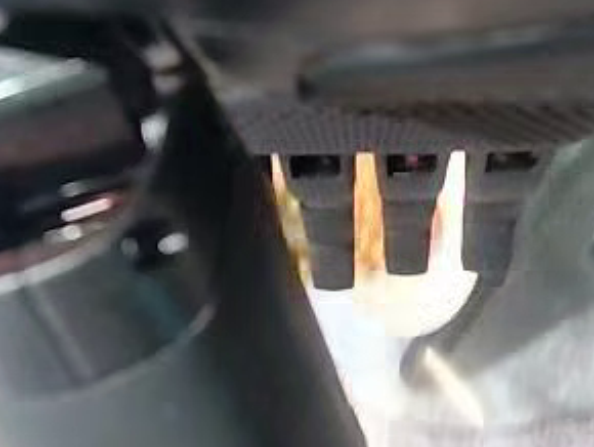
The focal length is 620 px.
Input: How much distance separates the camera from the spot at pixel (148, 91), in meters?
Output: Estimated at 0.065 meters.
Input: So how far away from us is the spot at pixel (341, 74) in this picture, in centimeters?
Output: I'd say 6.3 centimeters.
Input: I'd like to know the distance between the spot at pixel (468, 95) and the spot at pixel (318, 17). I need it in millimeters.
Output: The distance is about 17 millimeters.
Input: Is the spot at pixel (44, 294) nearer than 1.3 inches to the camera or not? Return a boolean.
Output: False
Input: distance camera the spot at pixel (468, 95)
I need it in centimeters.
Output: The camera is 6.4 centimeters from the spot at pixel (468, 95).
